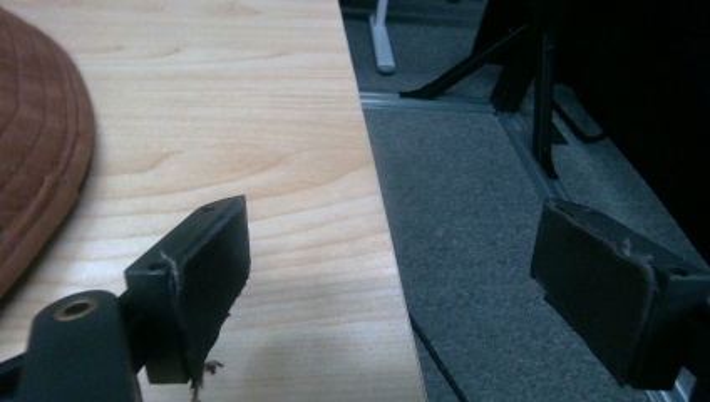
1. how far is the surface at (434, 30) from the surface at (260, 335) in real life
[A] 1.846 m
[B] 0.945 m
[A] 1.846 m
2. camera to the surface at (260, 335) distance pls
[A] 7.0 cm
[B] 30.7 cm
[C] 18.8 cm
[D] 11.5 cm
[D] 11.5 cm
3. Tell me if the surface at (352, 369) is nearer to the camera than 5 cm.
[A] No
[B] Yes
[A] No
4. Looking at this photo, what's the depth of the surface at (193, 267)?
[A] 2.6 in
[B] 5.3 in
[A] 2.6 in
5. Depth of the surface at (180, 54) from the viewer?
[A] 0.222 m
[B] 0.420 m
[A] 0.222 m
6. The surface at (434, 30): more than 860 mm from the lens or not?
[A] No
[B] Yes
[B] Yes
